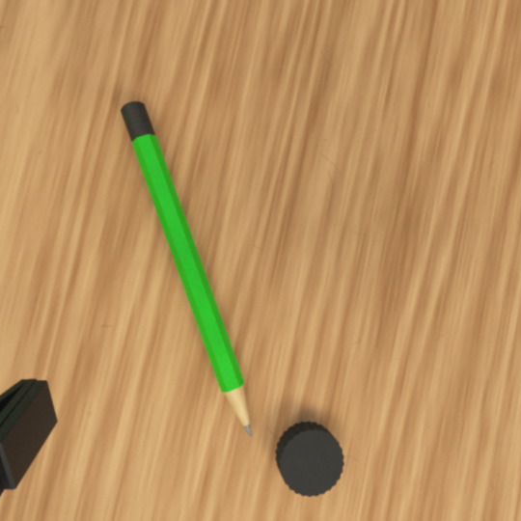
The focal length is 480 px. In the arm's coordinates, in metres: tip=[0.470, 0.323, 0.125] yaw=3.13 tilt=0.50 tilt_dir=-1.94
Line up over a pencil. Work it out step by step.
Pencil: pixel (186, 258)
Going straight down, the gripper lands at: (241, 336)
Offset right in the picture ≈ -0.023 m
Offset up in the picture ≈ 0.034 m
Picture right, in the arm's axes = (cos(yaw), sin(yaw)) = (cos(3.13), sin(3.13)) = (-1.000, 0.012)
Picture up, in the arm's axes = (-sin(yaw), cos(yaw)) = (-0.012, -1.000)
Move = offset right × picture right + offset up × picture up = -0.023 × (-1.000, 0.012) + 0.034 × (-0.012, -1.000) = (0.023, -0.034) m
Target = tip + move = (0.470, 0.323) + (0.023, -0.034) = (0.493, 0.289) m
Distance to move = √(0.023² + (-0.034)²) = 0.041 m
Lined up before the move (within 0.02 m)? 0.041 ≥ 0.02, so no
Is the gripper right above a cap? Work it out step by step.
Cap: pixel (309, 458)
Going straight down, the gripper lands at: (241, 336)
Offset right in the picture ≈ 0.028 m
Offset up in the picture ≈ -0.051 m
Picture right, in the arm's axes = (cos(yaw), sin(yaw)) = (cos(3.13), sin(3.13)) = (-1.000, 0.012)
Picture up, in the arm's axes = (-sin(yaw), cos(yaw)) = (-0.012, -1.000)
Move = offset right × picture right + offset up × picture up = 0.028 × (-1.000, 0.012) + (-0.051) × (-0.012, -1.000) = (-0.027, 0.051) m
Target = tip + move = (0.470, 0.323) + (-0.027, 0.051) = (0.443, 0.374) m
Distance to move = √((-0.027)² + 0.051²) = 0.058 m
Lined up (within 0.02 m)? 0.058 ≥ 0.02, so no
